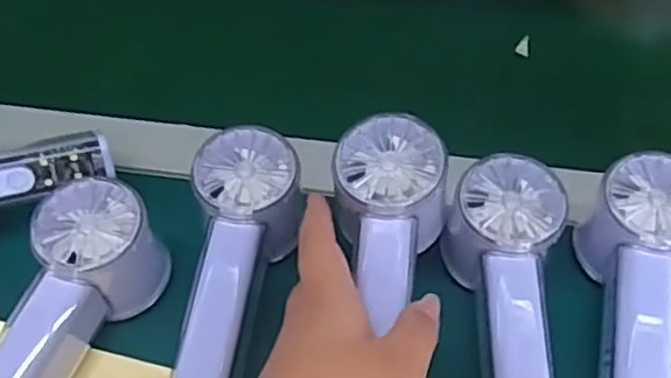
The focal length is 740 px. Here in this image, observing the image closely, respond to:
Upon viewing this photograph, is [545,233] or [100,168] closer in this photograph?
[545,233]

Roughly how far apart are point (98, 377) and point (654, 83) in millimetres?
1222

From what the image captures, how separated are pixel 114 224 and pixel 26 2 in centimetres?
105.5

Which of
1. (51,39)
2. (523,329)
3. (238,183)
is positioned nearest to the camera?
(523,329)

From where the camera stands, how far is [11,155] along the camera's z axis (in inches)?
15.99

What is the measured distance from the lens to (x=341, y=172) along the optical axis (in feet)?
1.17

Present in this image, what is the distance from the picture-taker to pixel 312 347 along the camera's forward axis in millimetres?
289

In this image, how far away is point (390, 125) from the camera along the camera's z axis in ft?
1.21

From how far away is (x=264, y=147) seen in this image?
0.39 meters

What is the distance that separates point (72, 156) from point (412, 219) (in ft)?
0.65

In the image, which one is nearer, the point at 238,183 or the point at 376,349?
the point at 376,349

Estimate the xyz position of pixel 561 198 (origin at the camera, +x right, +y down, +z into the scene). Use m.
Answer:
(0.113, 0.005, 0.368)

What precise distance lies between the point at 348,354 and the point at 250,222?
116mm

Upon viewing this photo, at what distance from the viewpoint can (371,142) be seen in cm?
36.5

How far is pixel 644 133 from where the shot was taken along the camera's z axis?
1.35 meters

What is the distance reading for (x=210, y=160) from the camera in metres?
0.39

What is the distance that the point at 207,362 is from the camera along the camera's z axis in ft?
1.09

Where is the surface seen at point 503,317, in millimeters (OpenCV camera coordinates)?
(80, 61, 346)

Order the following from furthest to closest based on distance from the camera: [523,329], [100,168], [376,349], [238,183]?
1. [100,168]
2. [238,183]
3. [523,329]
4. [376,349]

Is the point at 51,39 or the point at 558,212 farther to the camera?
the point at 51,39

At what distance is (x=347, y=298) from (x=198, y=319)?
0.262 feet

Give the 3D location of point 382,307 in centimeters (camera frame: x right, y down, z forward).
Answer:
(2.1, 5.4, 33.2)

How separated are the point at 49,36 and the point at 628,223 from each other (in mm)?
1228
